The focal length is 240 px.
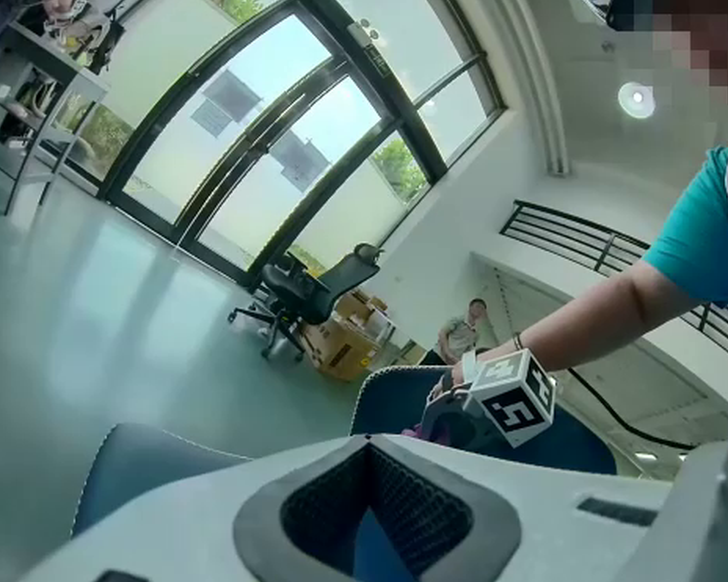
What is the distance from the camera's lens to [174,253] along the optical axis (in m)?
1.783

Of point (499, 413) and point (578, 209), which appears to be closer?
point (499, 413)

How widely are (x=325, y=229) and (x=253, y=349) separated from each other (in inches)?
60.62

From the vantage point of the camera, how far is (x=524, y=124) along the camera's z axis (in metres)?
3.059

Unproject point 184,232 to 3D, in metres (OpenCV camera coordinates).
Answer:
(-1.627, -0.567, 1.877)

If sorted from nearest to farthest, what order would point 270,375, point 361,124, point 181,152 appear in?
point 270,375 < point 181,152 < point 361,124

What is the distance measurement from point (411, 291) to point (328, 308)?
5.434 feet

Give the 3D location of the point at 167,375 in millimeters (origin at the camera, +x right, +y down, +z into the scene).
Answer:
(-849, 339, 808)

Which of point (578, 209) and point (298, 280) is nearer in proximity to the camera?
point (298, 280)

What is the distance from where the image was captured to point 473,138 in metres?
3.020

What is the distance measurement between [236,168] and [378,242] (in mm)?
1774

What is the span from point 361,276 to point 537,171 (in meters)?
4.188

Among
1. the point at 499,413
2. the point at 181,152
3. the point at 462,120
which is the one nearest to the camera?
the point at 499,413

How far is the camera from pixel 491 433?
0.254 meters

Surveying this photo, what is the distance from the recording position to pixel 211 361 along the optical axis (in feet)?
3.628

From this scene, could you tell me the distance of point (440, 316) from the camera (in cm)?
362.3

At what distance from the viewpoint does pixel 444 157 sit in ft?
9.781

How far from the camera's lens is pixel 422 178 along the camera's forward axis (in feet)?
9.703

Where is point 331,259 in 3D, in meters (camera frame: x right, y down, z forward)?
(-0.371, -0.367, 2.748)

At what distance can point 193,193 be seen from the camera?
1817 millimetres

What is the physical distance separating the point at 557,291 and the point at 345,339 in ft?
8.646

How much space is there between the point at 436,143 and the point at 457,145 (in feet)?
1.346

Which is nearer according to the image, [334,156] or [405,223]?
[334,156]
